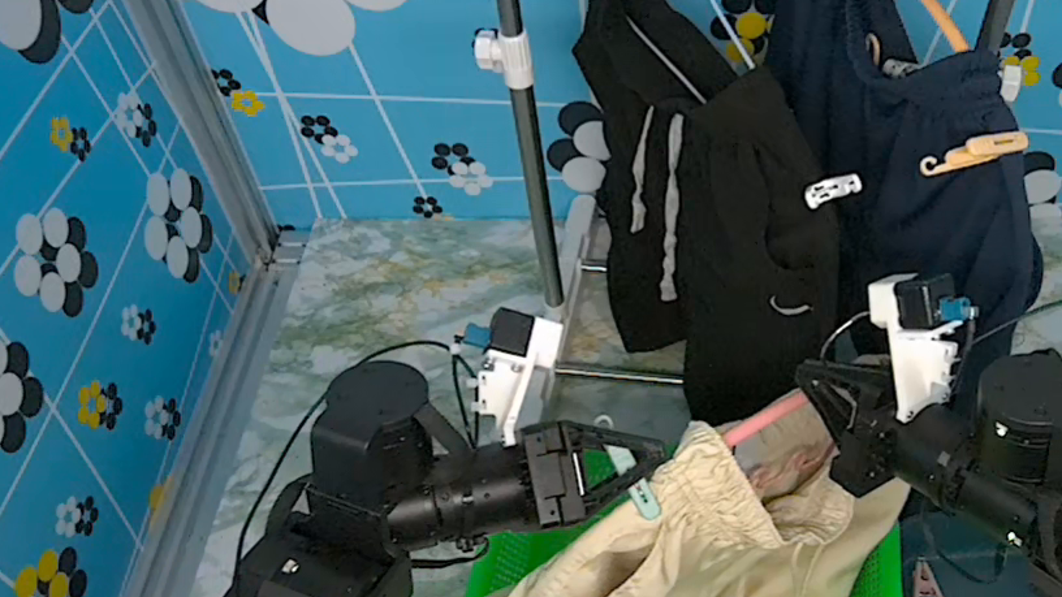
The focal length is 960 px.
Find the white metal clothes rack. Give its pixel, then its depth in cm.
(504, 50), 82.4 cm
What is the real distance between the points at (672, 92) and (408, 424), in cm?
44.9
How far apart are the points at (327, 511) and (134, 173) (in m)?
0.636
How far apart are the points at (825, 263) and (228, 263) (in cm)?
81.3
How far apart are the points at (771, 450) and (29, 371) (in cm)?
64.6
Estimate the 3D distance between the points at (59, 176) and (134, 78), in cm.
16.4
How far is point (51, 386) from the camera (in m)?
0.858
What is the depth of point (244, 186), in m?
1.182
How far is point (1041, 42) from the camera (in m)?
1.054
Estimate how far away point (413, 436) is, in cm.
54.4
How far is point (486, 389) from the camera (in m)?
0.633
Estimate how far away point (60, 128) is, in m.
0.876
